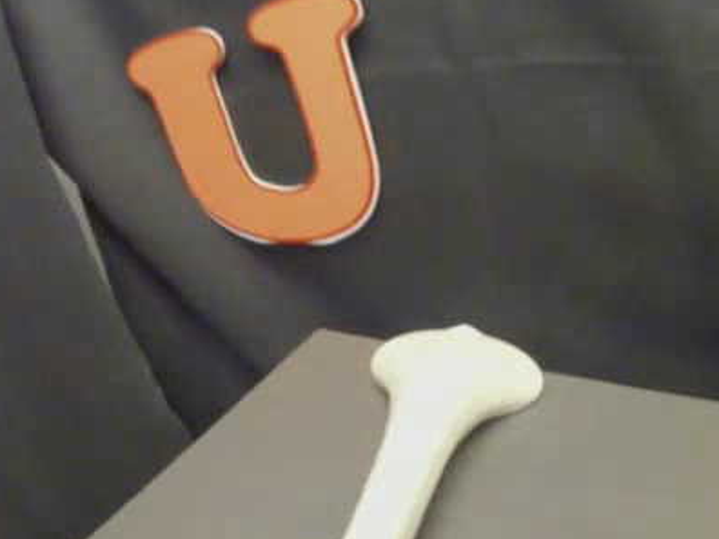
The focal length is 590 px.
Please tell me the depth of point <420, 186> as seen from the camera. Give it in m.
~0.549 meters
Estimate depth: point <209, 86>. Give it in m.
~0.587 meters
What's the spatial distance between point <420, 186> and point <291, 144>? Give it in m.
~0.145 meters
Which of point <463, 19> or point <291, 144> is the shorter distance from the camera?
Point <463, 19>
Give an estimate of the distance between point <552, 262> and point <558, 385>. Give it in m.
~0.186 meters
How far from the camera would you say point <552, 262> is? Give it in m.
~0.521 meters
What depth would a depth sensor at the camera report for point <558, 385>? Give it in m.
~0.368 meters
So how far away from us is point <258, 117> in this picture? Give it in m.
~0.588 meters
